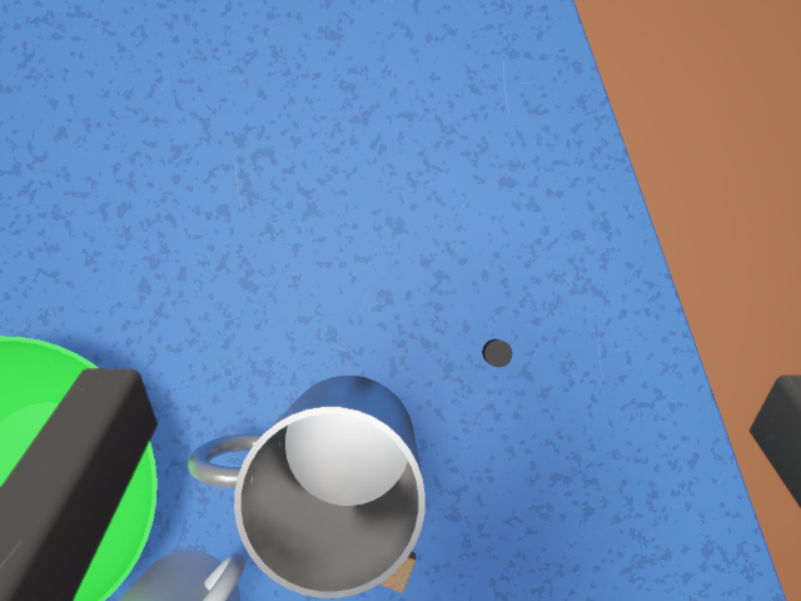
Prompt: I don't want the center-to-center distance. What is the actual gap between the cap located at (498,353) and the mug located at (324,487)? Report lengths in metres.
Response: 0.062

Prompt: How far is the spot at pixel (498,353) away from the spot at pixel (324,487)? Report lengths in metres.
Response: 0.144

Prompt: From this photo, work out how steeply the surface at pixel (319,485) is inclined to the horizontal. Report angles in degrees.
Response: 0

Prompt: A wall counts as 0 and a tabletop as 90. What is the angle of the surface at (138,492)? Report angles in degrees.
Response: 49

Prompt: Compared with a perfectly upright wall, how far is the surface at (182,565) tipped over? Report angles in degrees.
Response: 0

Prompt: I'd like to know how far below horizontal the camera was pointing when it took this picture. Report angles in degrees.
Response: 89

